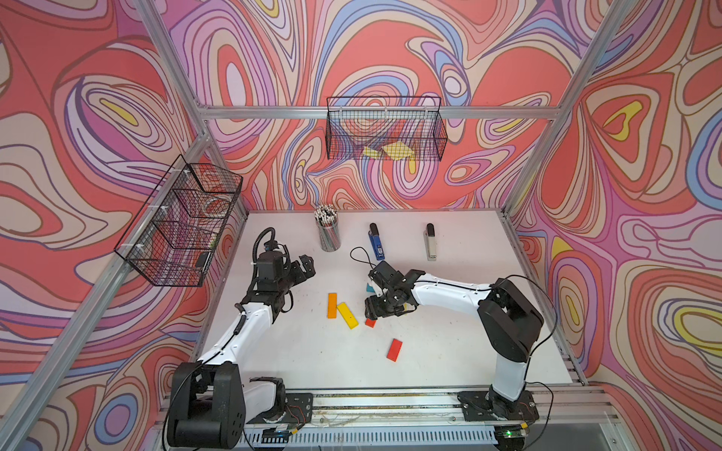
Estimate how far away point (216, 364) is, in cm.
43.4
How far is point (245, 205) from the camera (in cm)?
122.6
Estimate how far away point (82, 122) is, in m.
0.55
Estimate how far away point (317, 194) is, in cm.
120.1
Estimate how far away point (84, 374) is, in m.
0.55
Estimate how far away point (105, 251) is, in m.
0.60
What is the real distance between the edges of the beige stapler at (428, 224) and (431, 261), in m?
0.15
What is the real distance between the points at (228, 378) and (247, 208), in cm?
95.8
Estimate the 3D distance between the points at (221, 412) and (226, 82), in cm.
89.5
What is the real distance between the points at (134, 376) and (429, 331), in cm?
80.1
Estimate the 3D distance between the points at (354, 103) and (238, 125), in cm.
41.1
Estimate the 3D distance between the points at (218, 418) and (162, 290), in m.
0.52
